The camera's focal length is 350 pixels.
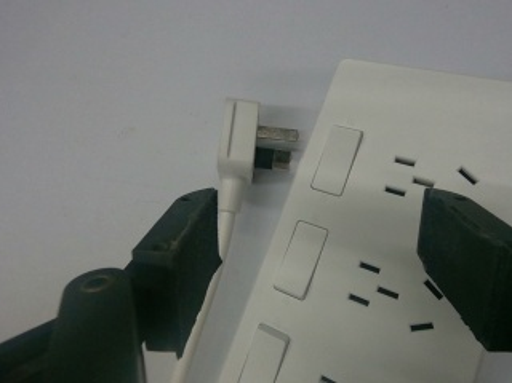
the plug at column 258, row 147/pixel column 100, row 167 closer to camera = plug at column 258, row 147
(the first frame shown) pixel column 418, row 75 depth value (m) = 0.137
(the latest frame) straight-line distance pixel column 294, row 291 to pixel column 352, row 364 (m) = 0.033
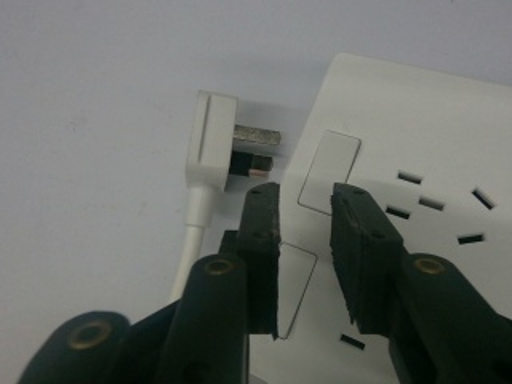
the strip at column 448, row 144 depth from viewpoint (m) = 0.112
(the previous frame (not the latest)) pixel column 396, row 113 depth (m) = 0.136
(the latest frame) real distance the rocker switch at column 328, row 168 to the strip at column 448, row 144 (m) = 0.040
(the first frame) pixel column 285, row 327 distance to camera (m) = 0.133
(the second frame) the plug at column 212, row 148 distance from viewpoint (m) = 0.128
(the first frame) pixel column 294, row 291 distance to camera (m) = 0.134
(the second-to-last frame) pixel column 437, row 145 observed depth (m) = 0.127
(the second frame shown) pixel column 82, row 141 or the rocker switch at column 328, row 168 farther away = pixel column 82, row 141
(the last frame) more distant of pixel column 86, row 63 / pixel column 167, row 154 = pixel column 86, row 63
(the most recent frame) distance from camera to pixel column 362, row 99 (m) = 0.124
